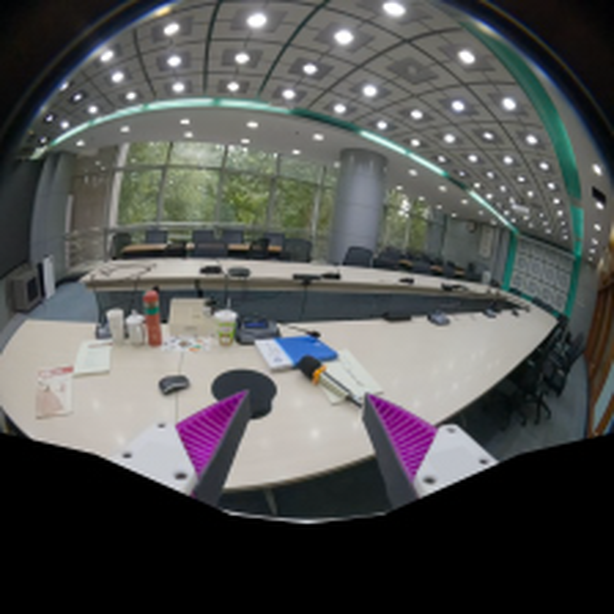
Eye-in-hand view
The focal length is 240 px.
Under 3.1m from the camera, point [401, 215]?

Nope.

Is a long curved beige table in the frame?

Yep.

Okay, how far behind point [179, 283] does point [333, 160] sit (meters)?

3.04m.

